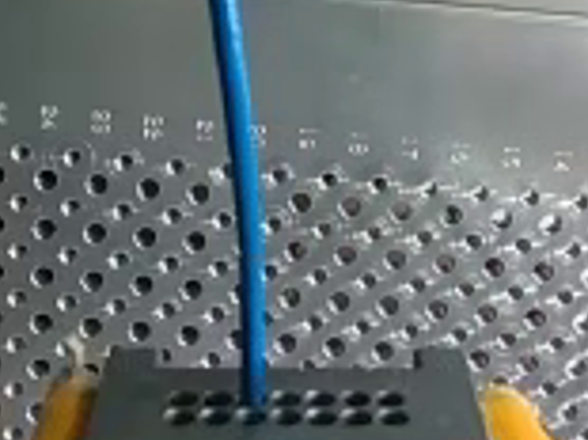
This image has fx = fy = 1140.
What's the range from the camera to the point at <43, 123>?
a: 43.8 centimetres b: 24.5 centimetres
a: 43.8 centimetres
Range to the point at <187, 66>?
a: 23.9 centimetres b: 43.3 centimetres
b: 43.3 centimetres
is the camera less than 80 centimetres away from the point at <419, 108>
a: No b: Yes
b: Yes
